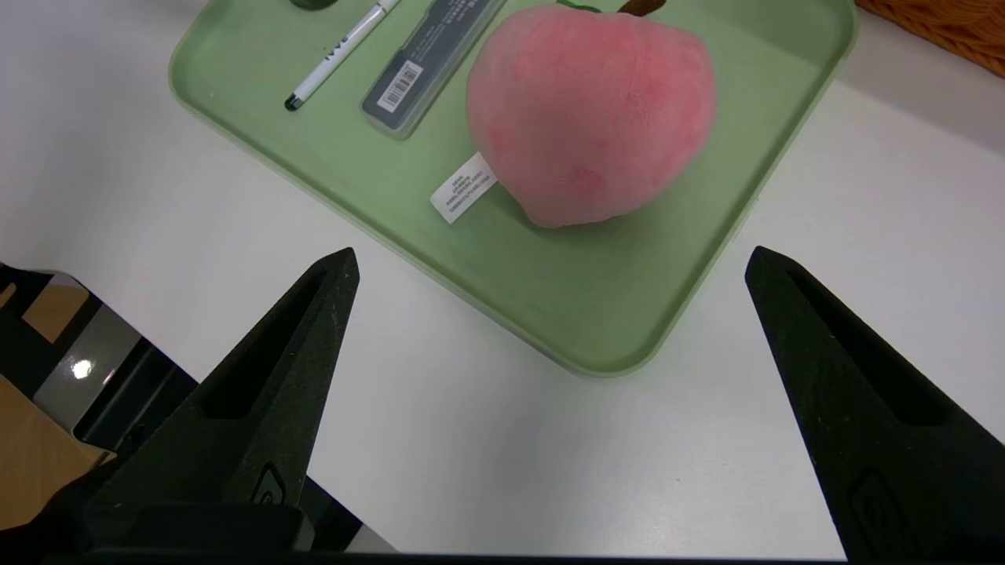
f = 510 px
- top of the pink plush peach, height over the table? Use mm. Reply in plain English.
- Its top is 90mm up.
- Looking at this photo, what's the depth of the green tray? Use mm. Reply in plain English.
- The green tray sits about 292mm away.
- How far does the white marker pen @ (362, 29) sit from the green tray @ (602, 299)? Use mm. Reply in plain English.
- Looks like 239mm.
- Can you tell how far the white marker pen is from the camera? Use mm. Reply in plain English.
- Roughly 339mm.
